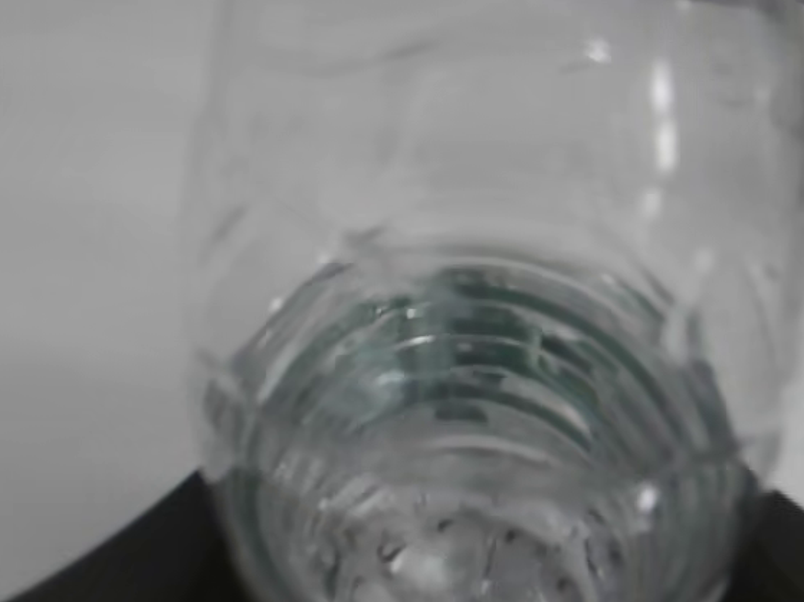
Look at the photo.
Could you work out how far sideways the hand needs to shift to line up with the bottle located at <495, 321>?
right: 0.9 cm

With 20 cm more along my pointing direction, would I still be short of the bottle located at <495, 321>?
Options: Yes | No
No

